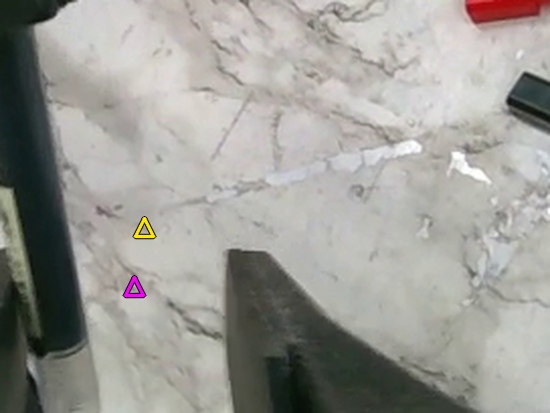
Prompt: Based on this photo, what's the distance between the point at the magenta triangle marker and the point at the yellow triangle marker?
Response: 2.5cm.

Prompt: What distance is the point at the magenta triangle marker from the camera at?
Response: 36.4cm.

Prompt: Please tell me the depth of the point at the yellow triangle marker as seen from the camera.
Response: 37.0cm.

